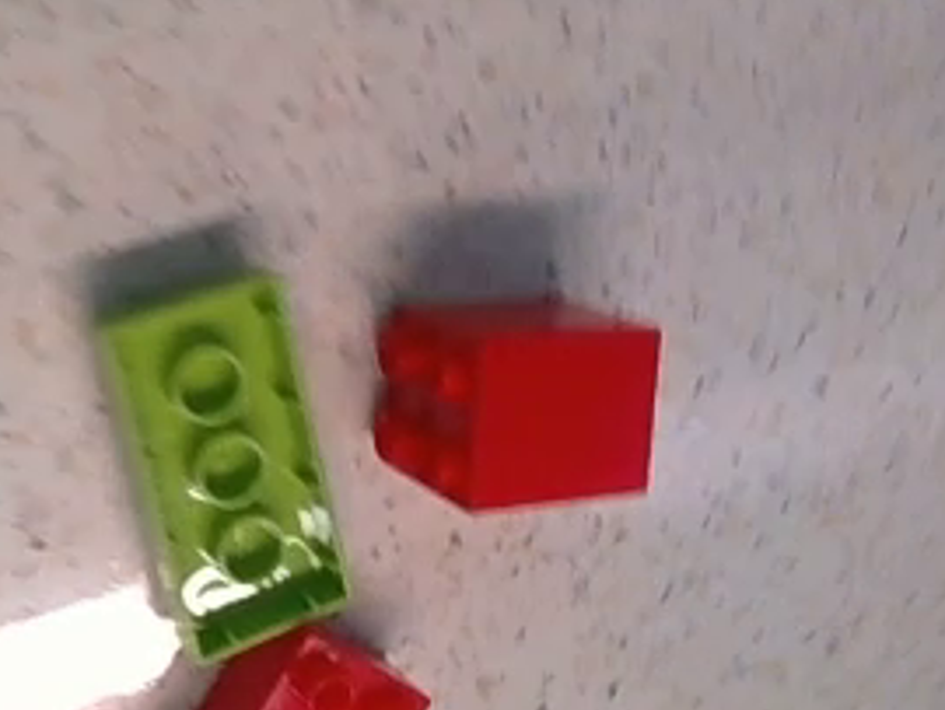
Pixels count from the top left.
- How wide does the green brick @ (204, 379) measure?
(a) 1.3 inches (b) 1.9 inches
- a
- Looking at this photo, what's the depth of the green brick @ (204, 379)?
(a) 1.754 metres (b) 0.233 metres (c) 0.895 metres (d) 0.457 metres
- b
